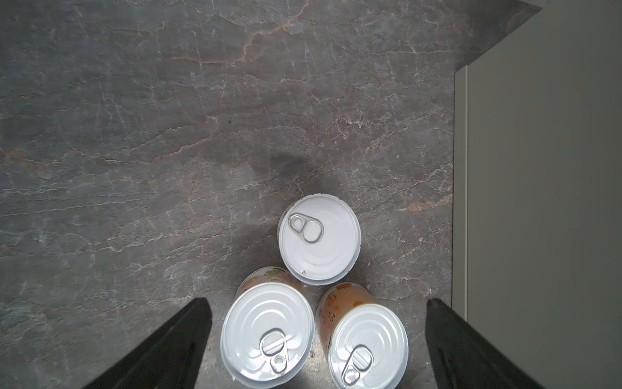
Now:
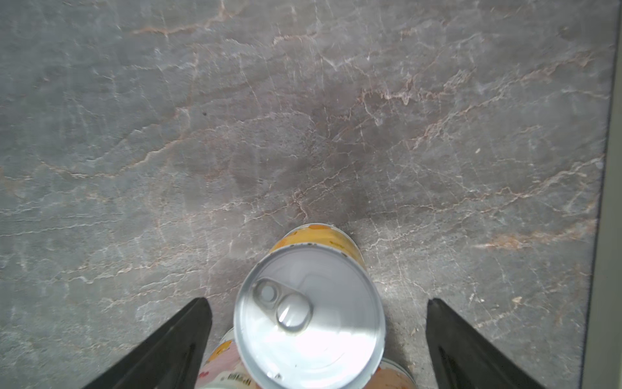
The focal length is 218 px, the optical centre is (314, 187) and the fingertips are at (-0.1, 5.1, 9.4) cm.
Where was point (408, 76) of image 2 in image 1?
[361, 112]
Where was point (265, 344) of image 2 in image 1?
[297, 252]
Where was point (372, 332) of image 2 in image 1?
[353, 242]
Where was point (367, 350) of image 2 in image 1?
[350, 253]
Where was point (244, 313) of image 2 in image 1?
[283, 236]
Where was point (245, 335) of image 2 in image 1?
[285, 249]
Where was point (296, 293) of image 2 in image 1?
[313, 222]
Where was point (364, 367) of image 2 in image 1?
[349, 263]
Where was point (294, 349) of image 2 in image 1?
[312, 254]
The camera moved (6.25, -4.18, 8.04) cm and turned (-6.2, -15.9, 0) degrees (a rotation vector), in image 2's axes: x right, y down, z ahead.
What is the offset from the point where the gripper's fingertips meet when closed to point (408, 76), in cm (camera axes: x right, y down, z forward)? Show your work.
Match in image 1: (361, 112)
Lens distortion: small, but non-square pixels can throw off triangulation
Estimated depth ≈ 16.4 cm
Right of the camera ≈ 7.1 cm
Down from the camera ≈ -7.8 cm
Offset = (right, down, depth) − fingertips = (7.1, -7.8, 16.4) − (-0.1, 5.1, 9.4) = (7.2, -12.9, 7.0) cm
Is that point where the fingertips would close? no
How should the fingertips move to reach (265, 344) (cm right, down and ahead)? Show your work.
Match in image 1: (297, 252)
Lens distortion: small
Without the rotation = (297, 252) rotated by (6.2, 15.9, 0) degrees = (358, 228)
Disparity in y = 228 − 344 = -116 px
Pixels from centre = 228 − 187 = 41 px
Depth = (focal length × move down − pixels from centre × move ahead) ÷ disparity = (218 × (-4.18) − 41 × 8.04) ÷ (-116) = (-911.24 − 329.64) ÷ (-116) = -1240.88 ÷ (-116) = 10.7 cm
Right of the camera ≈ -2.4 cm
Down from the camera ≈ 7.2 cm
Offset = (right, down, depth) − fingertips = (-2.4, 7.2, 10.7) − (-0.1, 5.1, 9.4) = (-2.3, 2.1, 1.3) cm
Is that point where the fingertips would close? no
